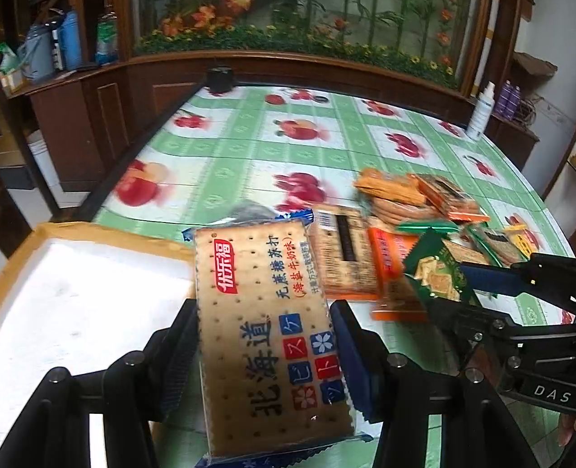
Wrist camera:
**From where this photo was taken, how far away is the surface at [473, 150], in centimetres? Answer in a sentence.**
The camera sees the surface at [473, 150] at a depth of 54.3 centimetres.

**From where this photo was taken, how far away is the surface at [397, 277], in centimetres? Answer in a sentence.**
The camera sees the surface at [397, 277] at a depth of 23.3 centimetres.

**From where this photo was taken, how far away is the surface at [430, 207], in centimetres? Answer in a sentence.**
The camera sees the surface at [430, 207] at a depth of 29.2 centimetres.

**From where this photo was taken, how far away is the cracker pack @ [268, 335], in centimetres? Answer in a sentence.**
The camera sees the cracker pack @ [268, 335] at a depth of 10.2 centimetres.

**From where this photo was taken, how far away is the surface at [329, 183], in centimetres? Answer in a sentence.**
The camera sees the surface at [329, 183] at a depth of 35.0 centimetres.

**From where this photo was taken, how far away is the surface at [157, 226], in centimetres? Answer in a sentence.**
The camera sees the surface at [157, 226] at a depth of 26.7 centimetres.

